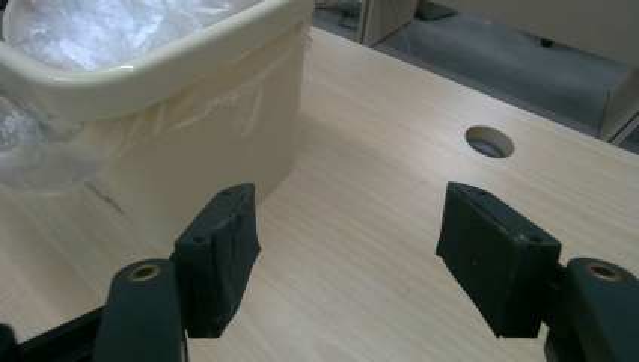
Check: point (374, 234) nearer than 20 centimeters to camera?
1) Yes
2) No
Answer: 2
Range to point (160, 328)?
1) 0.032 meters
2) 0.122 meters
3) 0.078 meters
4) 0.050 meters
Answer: 4
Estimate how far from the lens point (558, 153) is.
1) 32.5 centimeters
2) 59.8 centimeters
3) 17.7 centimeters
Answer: 1
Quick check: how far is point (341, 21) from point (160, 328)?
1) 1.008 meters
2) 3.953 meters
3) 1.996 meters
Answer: 3
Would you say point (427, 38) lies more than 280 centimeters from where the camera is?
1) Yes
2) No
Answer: 2
